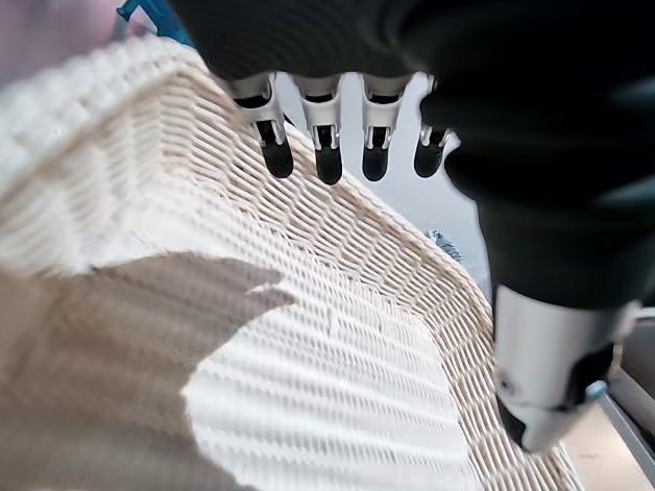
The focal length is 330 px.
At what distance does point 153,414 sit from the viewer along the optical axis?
0.408ft

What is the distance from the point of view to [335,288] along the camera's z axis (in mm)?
254

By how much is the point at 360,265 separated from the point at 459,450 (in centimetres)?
15.8

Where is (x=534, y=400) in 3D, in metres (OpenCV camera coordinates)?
(0.045, 0.034, 0.068)

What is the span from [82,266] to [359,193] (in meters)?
0.174

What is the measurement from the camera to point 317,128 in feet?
0.417

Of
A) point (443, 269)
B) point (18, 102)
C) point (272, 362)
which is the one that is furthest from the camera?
point (443, 269)

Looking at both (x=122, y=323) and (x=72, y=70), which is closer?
(x=72, y=70)

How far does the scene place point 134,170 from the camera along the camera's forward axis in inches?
6.90

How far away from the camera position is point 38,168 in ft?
0.326

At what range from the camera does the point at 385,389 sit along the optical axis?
219mm

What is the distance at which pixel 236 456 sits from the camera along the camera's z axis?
13.3 cm

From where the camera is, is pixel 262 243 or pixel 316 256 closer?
pixel 262 243

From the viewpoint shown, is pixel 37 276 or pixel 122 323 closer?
pixel 37 276

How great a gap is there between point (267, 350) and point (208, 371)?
0.118ft

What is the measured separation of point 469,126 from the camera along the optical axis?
0.054 m

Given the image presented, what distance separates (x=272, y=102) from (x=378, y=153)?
56mm

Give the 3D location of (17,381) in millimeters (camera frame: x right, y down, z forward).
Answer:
(-101, 44, 106)

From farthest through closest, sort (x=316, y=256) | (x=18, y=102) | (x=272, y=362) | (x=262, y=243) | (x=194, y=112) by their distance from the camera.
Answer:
(x=316, y=256), (x=262, y=243), (x=194, y=112), (x=272, y=362), (x=18, y=102)

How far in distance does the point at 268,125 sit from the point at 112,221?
0.100 metres

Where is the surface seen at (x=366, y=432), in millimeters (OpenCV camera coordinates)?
(23, 110, 186)

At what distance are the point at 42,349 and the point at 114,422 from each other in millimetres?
36

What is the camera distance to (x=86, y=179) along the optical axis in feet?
0.433
